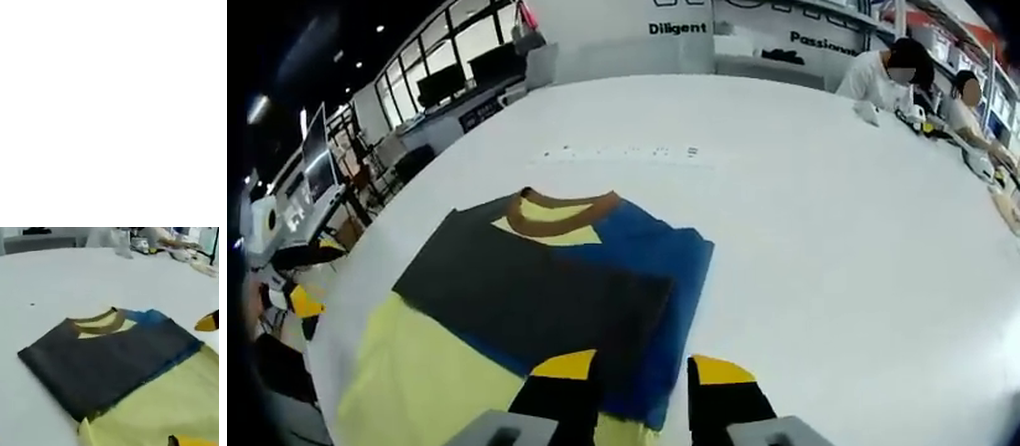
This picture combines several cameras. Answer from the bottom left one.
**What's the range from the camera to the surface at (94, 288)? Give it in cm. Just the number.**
54.2

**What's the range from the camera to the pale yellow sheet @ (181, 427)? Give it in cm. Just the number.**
22.3

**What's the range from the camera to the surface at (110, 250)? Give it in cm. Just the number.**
112.1

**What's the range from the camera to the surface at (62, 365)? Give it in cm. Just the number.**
26.7

